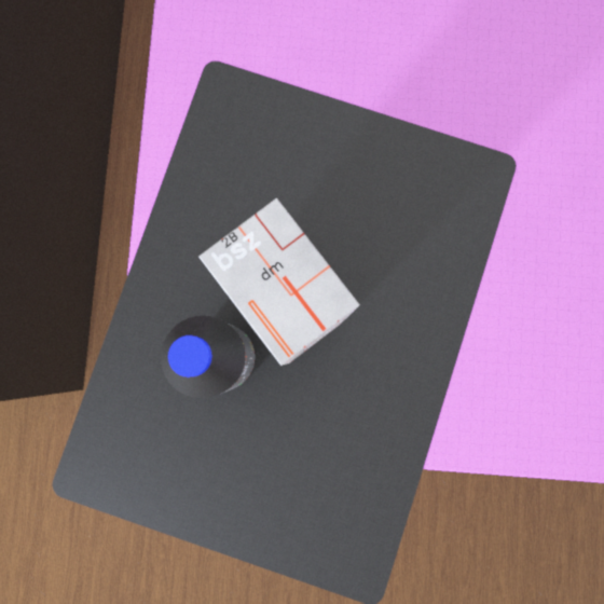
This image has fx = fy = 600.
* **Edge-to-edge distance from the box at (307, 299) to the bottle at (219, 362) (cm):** 1.7
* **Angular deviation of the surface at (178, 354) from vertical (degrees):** 90
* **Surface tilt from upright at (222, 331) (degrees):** 29
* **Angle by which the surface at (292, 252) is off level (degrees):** 0
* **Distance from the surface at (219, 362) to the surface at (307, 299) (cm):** 10.2
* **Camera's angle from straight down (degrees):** 5
